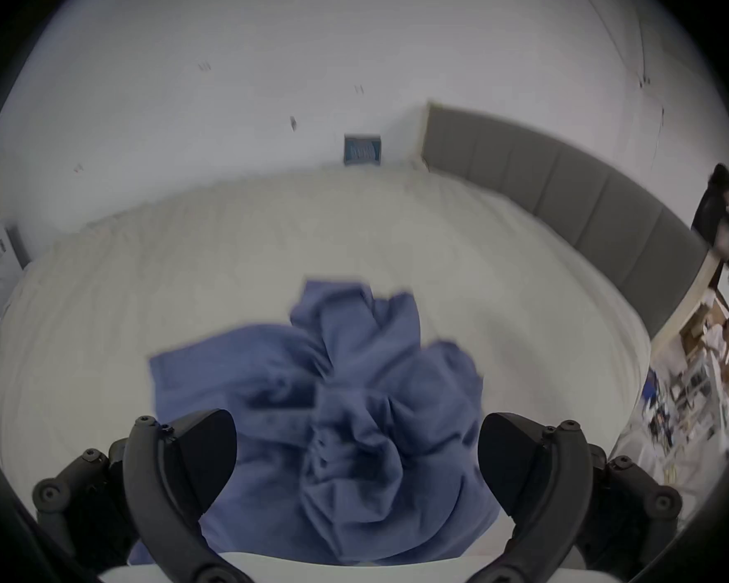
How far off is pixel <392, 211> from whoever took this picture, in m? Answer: 0.515 m
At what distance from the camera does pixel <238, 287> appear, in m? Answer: 0.298 m
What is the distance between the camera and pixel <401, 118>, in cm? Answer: 89.7 cm
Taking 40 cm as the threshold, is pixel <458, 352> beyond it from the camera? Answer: Nope
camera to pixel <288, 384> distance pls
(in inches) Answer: 8.0 in
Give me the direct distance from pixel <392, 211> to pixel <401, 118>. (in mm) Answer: 737 mm
